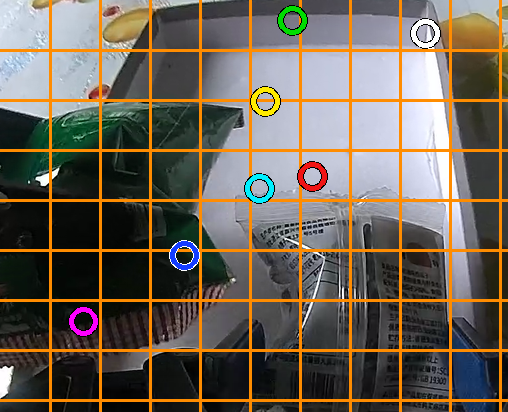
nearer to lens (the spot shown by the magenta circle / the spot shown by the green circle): the spot shown by the magenta circle
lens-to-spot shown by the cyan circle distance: 27.2 centimetres
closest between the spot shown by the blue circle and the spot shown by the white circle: the spot shown by the blue circle
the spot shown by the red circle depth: 27.0 centimetres
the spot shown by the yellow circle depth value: 31.3 centimetres
